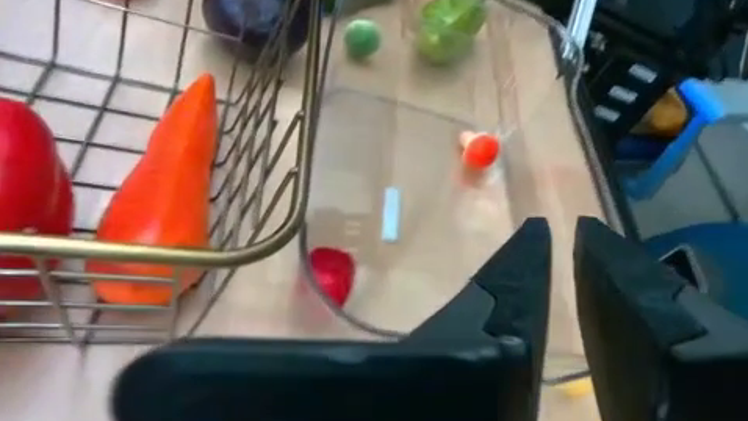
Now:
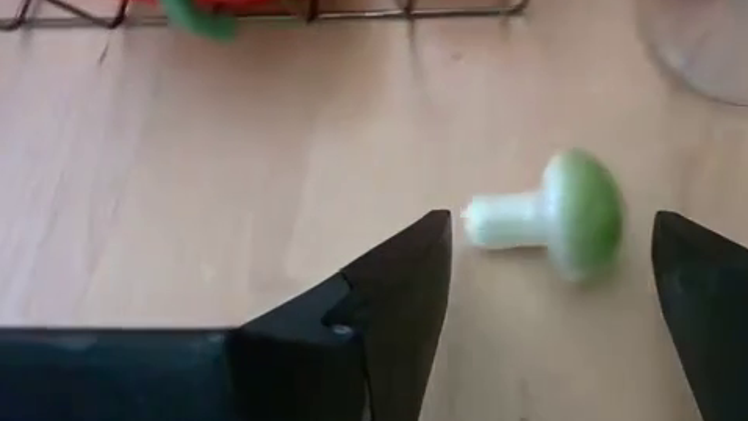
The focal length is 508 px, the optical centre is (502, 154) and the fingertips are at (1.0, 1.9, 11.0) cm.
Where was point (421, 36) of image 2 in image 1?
[92, 362]
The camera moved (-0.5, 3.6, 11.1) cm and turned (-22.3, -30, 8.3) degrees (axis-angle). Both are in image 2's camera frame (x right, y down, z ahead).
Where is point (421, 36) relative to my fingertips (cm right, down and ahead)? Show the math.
In image 1: (92, 362)
Lens distortion: small
With the camera's turn undone = (92, 362) rotated by (22.3, 30, -8.3) degrees = (449, 157)
Disparity in y = 157 - 36 = 121 px
Pixels from centre = 157 - 154 = 3 px
Depth = (focal length * move down - pixels from centre * move ahead) / disparity = (508 * 3.6 - 3 * 11.1) / 121 = (1828.8 - 33.3) / 121 = 1795.5 / 121 = 14.8 cm
Right of the camera = (x - centre x) * depth / focal length = (421 - 502) * 14.8 / 508 = -2.4 cm
Down from the camera = (y - centre y) * depth / focal length = (36 - 154) * 14.8 / 508 = -3.4 cm
Offset = (right, down, depth) - fingertips = (-2.4, -3.4, 14.8) - (1.0, 1.9, 11.0) = (-3.4, -5.3, 3.8) cm
If I closed now, would that point be between the fingertips? no
